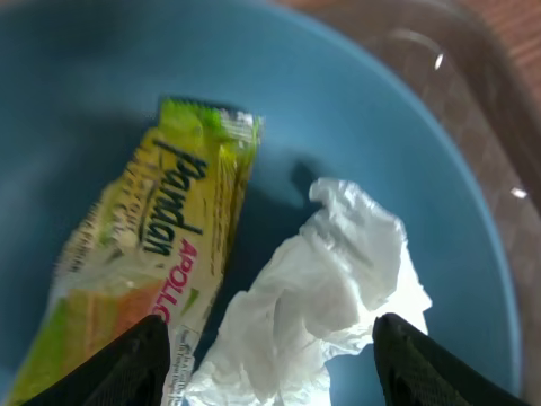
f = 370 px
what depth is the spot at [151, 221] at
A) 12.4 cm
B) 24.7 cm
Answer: A
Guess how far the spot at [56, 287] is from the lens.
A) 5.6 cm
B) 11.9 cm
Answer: B
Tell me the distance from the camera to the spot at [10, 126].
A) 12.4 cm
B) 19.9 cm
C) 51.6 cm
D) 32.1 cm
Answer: A
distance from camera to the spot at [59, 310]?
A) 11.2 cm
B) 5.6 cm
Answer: A
